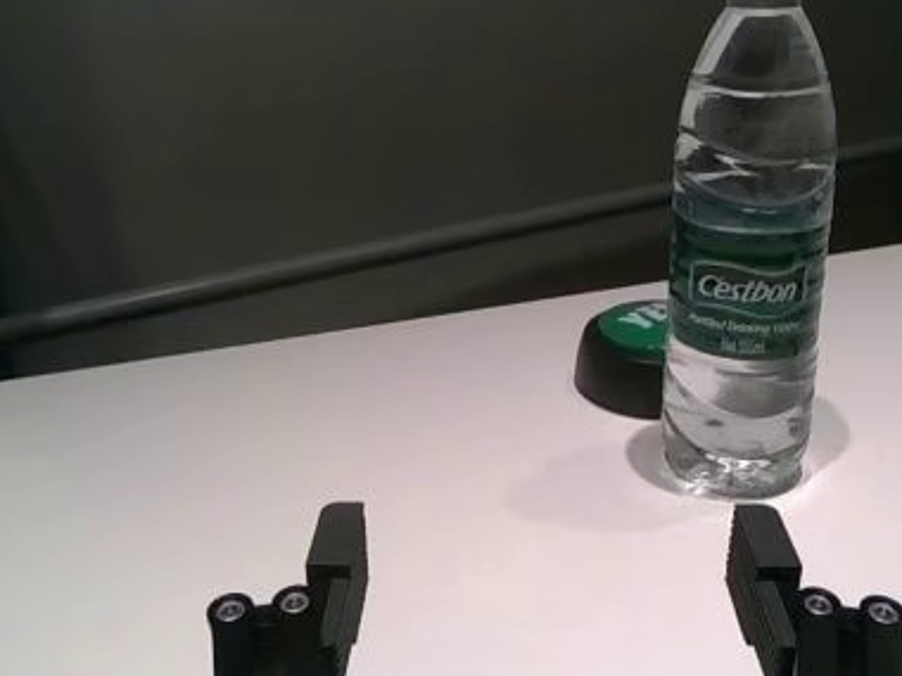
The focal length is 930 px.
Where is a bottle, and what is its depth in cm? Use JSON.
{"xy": [753, 190], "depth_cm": 34.7}
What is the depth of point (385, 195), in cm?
101.1
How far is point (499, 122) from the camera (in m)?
1.041
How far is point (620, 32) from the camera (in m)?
1.071
